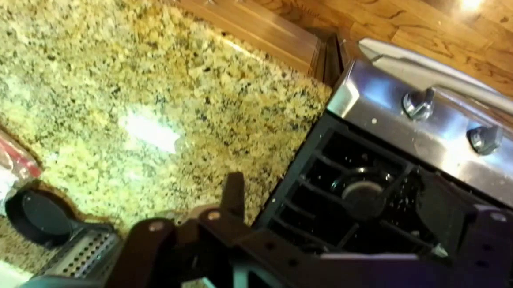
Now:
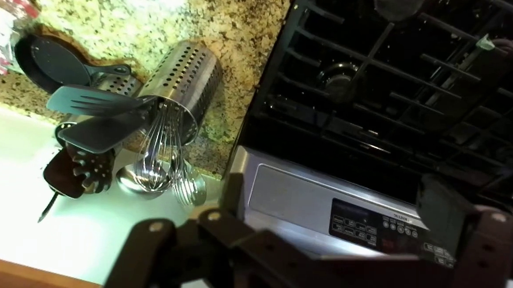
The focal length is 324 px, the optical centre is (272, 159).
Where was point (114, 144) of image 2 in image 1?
out of view
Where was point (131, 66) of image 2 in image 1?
[115, 224]
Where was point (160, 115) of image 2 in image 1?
hidden
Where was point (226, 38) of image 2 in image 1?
hidden
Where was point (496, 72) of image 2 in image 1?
hidden
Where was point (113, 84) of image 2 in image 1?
[92, 241]
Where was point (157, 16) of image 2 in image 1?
[149, 188]
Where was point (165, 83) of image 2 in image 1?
hidden
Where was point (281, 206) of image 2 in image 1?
out of view
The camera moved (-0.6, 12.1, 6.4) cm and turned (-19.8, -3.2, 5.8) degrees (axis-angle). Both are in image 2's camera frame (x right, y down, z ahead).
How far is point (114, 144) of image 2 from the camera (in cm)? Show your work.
Match in image 1: out of view, so can't triangulate
Depth ~ 47.5 cm
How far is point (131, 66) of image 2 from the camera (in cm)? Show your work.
Match in image 1: (115, 224)
Lens distortion: small
With the camera's turn undone = (115, 224) rotated by (19.8, 3.2, -5.8) degrees = (141, 125)
Parallax in y = 125 - 66 = 59 px
Pixels from centre = 125 - 159 = -34 px
Depth = (focal length * move down - pixels from centre * move ahead) / parallax = (324 * 12.1 - (-34) * 6.4) / 59 = (3920.4 - (-217.6)) / 59 = 4138 / 59 = 70.1 cm
